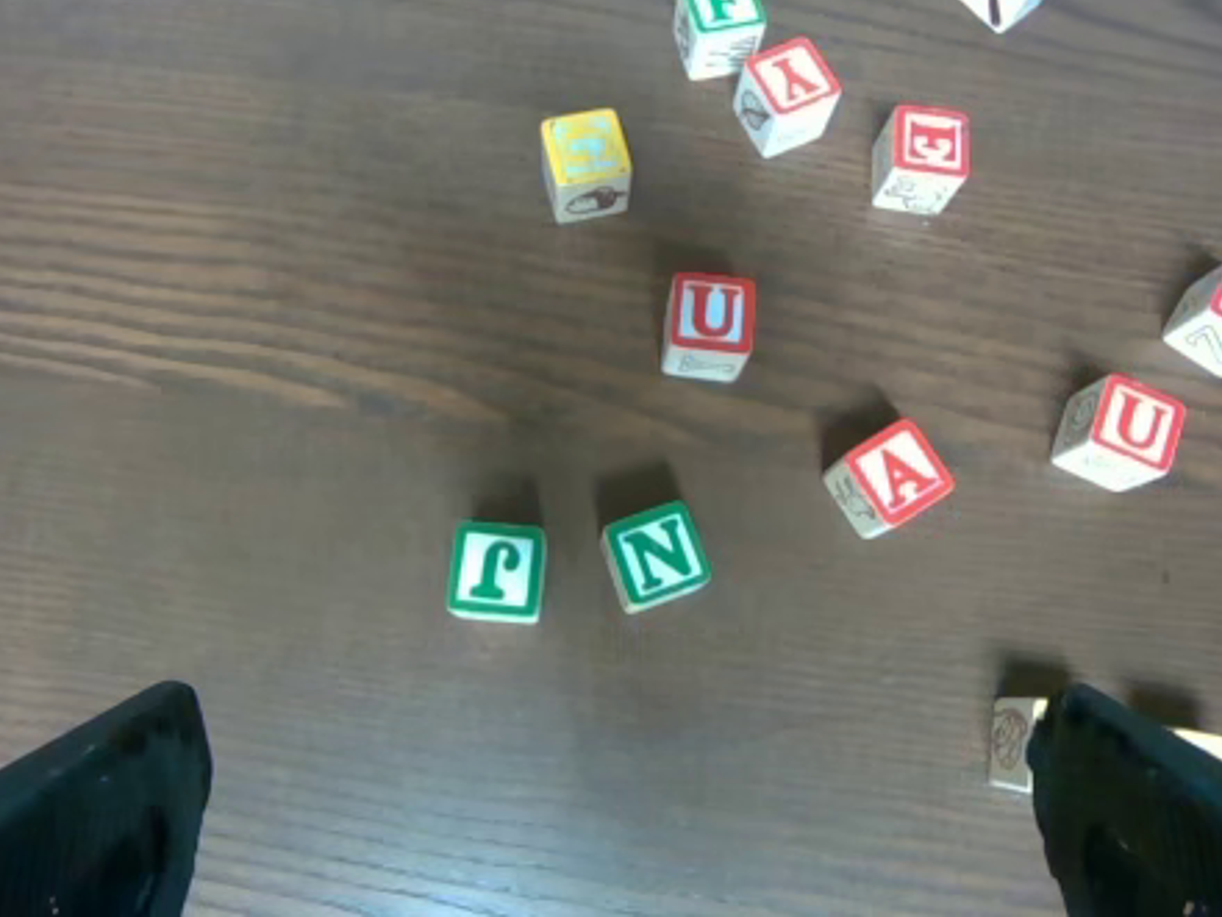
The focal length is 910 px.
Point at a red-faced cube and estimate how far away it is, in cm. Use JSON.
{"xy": [887, 482], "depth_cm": 31.5}
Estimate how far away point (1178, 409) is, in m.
0.33
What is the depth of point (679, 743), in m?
0.32
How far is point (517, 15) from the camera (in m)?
0.40
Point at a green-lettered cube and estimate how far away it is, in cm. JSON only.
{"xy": [490, 593], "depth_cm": 29.8}
